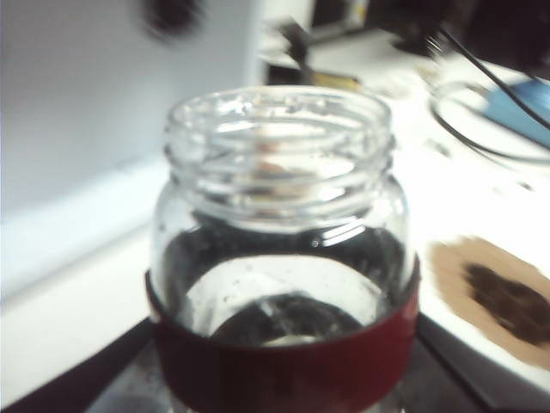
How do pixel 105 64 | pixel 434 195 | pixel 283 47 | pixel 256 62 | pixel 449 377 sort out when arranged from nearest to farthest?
pixel 449 377
pixel 105 64
pixel 256 62
pixel 434 195
pixel 283 47

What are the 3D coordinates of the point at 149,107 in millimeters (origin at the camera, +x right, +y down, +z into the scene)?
(-95, -71, 280)

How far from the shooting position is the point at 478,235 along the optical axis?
322 millimetres

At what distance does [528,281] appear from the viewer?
0.941 ft

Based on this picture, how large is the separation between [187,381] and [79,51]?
8.11 inches

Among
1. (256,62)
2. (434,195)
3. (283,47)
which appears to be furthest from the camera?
(283,47)

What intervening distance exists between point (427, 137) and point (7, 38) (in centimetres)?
38.7

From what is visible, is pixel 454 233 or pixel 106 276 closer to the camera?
pixel 106 276

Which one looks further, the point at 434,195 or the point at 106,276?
the point at 434,195

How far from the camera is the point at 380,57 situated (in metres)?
0.619

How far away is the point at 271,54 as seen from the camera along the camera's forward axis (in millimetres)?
467

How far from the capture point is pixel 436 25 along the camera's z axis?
0.656 metres

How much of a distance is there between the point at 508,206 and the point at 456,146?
9.8cm

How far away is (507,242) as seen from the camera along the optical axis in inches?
12.57

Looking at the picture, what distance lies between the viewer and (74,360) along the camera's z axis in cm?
21.7

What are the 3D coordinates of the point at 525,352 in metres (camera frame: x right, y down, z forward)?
(0.150, 0.089, 0.242)

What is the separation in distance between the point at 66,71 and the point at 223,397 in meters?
0.214

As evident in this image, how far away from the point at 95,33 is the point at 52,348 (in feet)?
0.582

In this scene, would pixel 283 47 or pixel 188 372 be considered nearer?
pixel 188 372

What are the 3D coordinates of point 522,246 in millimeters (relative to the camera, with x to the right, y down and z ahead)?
(195, 31, 317)

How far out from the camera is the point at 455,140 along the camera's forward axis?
1.436 ft

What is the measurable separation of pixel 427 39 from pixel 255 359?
0.704 metres

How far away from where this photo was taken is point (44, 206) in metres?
0.269
